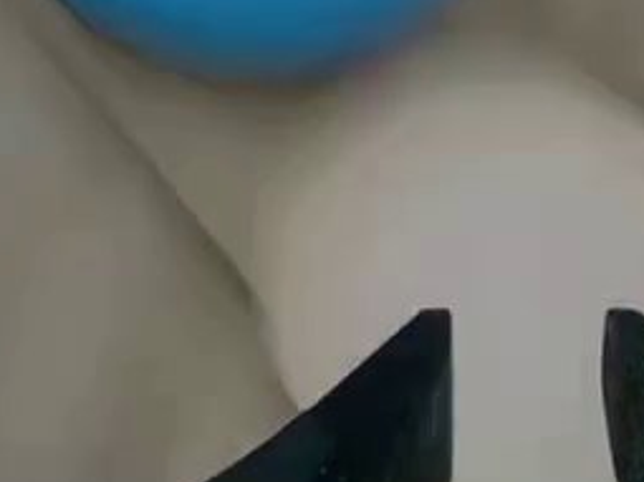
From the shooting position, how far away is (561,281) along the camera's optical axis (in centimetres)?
32.4

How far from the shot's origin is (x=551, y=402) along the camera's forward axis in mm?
309

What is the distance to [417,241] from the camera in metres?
0.326

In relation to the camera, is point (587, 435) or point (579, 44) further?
point (579, 44)

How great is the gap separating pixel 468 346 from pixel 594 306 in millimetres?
56

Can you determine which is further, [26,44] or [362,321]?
[26,44]

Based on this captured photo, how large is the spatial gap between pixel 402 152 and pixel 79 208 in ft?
0.454

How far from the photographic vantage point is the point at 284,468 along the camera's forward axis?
0.218ft

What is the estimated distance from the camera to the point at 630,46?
407mm

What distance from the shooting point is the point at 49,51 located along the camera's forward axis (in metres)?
0.387

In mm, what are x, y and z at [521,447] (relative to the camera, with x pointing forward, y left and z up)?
(304, -76, -78)

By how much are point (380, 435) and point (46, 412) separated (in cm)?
29.5

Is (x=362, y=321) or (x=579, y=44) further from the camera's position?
(x=579, y=44)

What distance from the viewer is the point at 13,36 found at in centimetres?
39.0

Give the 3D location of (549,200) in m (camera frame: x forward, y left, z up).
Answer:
(0.334, -0.096, 0.017)

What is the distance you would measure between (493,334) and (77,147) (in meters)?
0.196

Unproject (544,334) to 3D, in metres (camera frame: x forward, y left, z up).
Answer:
(0.317, -0.089, -0.037)

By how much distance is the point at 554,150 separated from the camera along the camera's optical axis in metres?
0.342

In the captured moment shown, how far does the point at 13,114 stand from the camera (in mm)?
378

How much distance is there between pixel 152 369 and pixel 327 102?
0.423 ft

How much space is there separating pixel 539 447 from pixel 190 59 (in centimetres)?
19.9
